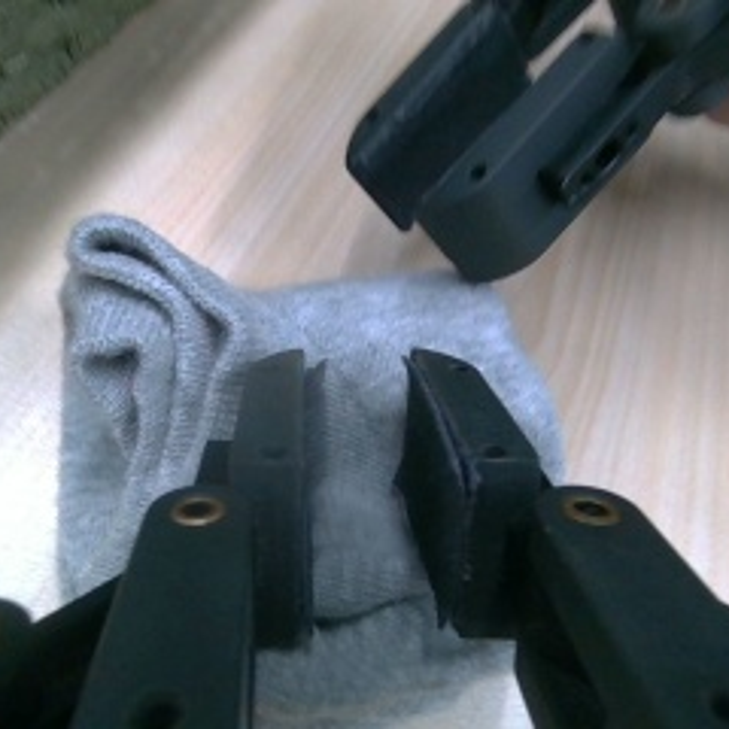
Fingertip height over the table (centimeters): 1.9
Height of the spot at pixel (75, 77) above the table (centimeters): 0.0
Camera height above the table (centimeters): 11.3
